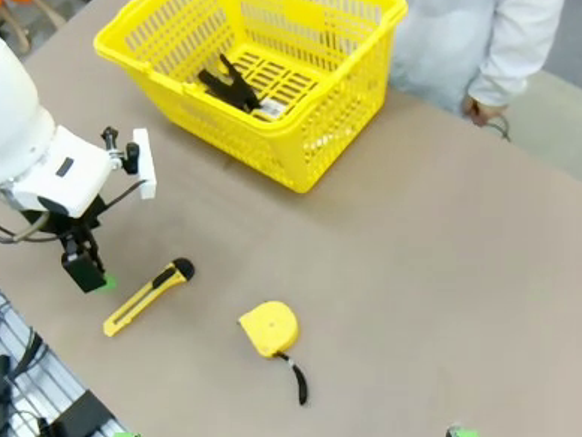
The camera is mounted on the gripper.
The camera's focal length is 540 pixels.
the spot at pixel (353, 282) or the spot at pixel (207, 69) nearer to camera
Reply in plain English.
The spot at pixel (353, 282), I think.

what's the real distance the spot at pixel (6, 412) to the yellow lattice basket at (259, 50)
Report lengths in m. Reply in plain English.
The distance is about 0.74 metres.

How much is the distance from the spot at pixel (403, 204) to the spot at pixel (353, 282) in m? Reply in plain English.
roughly 0.12 metres

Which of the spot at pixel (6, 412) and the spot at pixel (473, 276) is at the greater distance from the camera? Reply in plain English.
The spot at pixel (6, 412) is the farther one.

